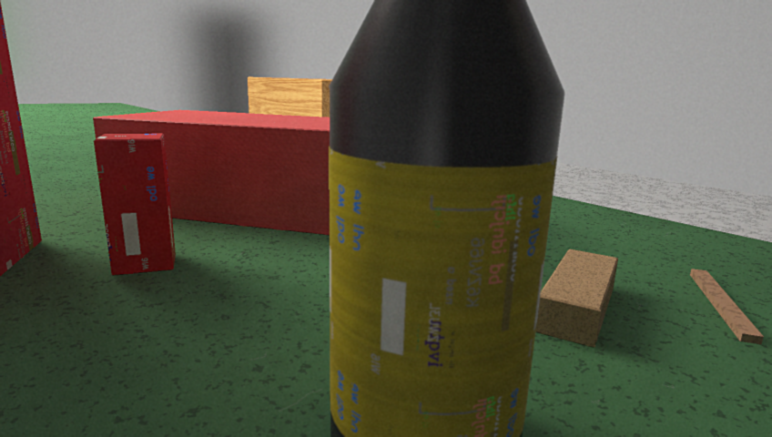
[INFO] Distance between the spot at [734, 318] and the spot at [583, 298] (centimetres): 8cm
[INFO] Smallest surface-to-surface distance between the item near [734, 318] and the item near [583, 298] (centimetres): 5cm
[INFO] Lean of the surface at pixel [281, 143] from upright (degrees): 0°
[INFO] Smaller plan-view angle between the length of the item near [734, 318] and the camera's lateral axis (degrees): 73°
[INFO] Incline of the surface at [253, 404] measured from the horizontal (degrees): 0°
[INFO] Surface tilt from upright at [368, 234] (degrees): 0°
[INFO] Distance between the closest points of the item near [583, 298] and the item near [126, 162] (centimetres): 20cm
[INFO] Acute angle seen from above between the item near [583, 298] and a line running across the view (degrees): 60°
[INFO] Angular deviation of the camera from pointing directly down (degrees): 74°
